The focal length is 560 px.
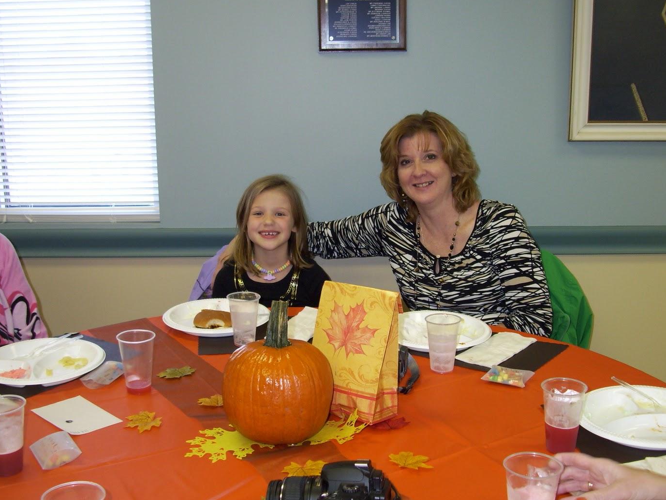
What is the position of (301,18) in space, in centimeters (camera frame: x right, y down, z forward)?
(-15, -110, 265)

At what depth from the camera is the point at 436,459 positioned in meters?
1.02

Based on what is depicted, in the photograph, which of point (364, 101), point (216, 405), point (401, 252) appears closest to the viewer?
point (216, 405)

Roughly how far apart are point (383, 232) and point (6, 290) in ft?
4.75

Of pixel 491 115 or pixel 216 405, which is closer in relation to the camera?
pixel 216 405

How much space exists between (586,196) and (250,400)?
231cm

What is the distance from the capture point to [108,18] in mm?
2720

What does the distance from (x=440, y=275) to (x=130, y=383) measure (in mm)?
1271

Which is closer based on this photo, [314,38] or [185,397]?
[185,397]

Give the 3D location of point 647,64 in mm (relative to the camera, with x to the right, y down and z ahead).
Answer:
(1455, -861, 2642)

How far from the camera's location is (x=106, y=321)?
2.93 metres

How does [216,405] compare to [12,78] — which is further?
[12,78]

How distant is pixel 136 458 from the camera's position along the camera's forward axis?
102 centimetres

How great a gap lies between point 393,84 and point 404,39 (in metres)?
0.21

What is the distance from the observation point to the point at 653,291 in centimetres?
288

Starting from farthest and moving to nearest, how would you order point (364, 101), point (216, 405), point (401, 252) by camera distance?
1. point (364, 101)
2. point (401, 252)
3. point (216, 405)

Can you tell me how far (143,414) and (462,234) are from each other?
141 centimetres

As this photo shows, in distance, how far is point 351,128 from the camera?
274 centimetres

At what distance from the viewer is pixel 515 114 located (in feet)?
8.95

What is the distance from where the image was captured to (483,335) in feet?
5.26

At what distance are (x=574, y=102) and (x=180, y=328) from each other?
209 cm

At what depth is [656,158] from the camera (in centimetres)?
276

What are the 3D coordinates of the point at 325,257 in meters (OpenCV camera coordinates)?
(-0.04, 0.04, 2.60)
